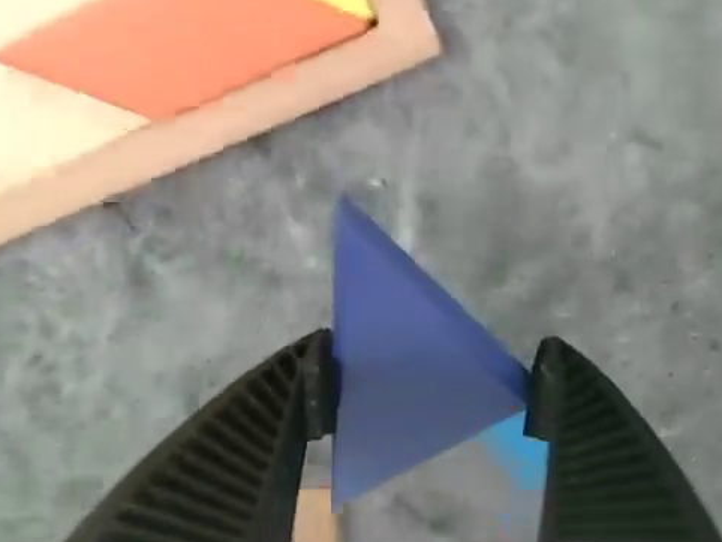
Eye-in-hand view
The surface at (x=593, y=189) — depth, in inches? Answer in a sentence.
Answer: The surface at (x=593, y=189) sits 6.4 in from the camera.
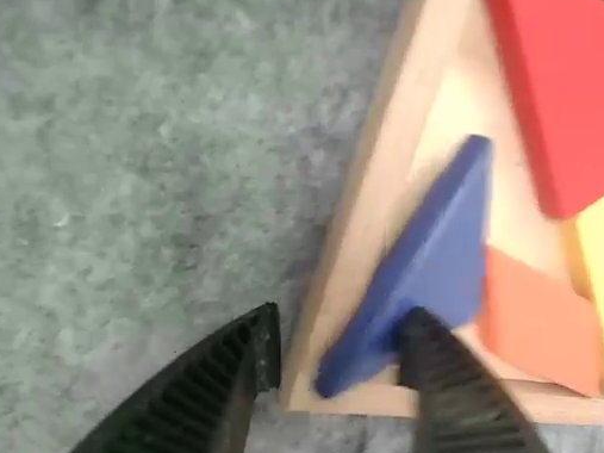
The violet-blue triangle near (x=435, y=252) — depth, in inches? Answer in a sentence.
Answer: The violet-blue triangle near (x=435, y=252) sits 4.9 in from the camera.
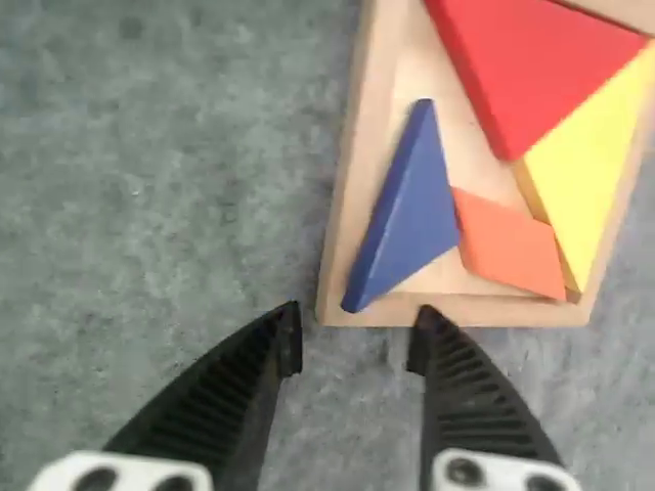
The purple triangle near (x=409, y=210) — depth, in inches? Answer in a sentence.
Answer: The purple triangle near (x=409, y=210) sits 5.8 in from the camera.
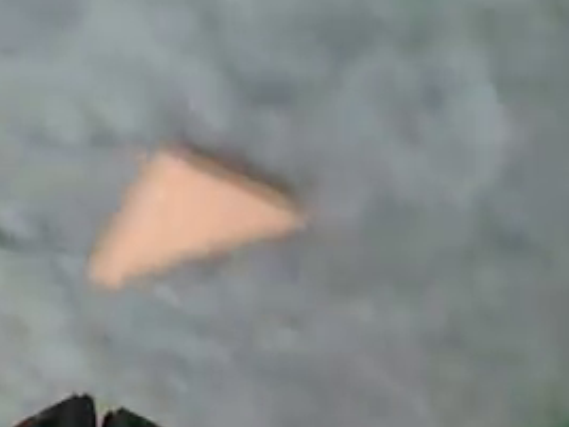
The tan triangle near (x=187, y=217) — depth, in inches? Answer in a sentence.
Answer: The tan triangle near (x=187, y=217) sits 7.7 in from the camera.
